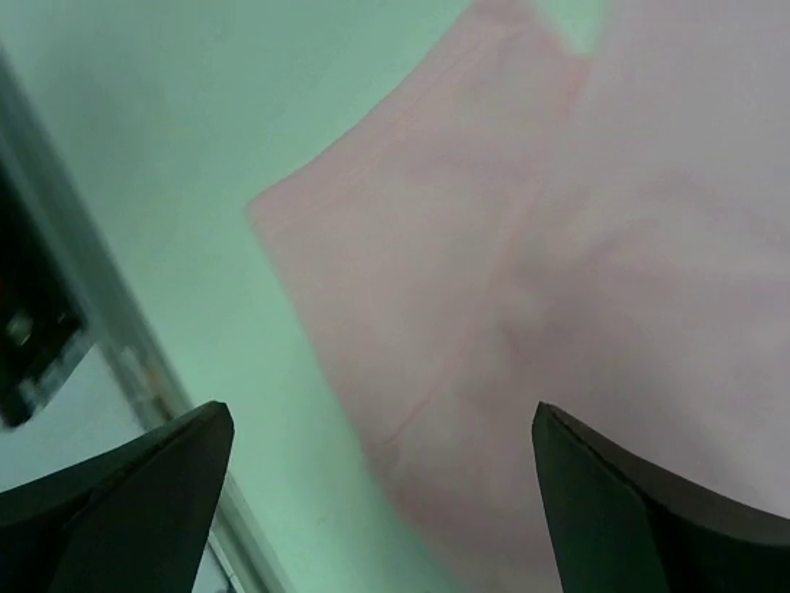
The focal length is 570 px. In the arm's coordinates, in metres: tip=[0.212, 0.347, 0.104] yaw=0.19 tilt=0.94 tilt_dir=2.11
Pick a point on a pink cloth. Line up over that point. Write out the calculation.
Pink cloth: at (640, 260)
Going straight down, the gripper lands at: (480, 392)
Offset right in the picture ~ 0.058 m
Offset up in the picture ~ 0.049 m
Picture right, in the arm's axes = (cos(yaw), sin(yaw)) = (cos(0.19), sin(0.19)) = (0.982, 0.189)
Picture up, in the arm's axes = (-sin(yaw), cos(yaw)) = (-0.189, 0.982)
Move = offset right * picture right + offset up * picture up = 0.058 * (0.982, 0.189) + 0.049 * (-0.189, 0.982) = (0.048, 0.059) m
Target = tip + move = (0.212, 0.347) + (0.048, 0.059) = (0.260, 0.406) m
Distance to move = sqrt(0.048**2 + 0.059**2) = 0.076 m
Lined up to begin with (within 0.02 m)? 0.076 >= 0.02, so no
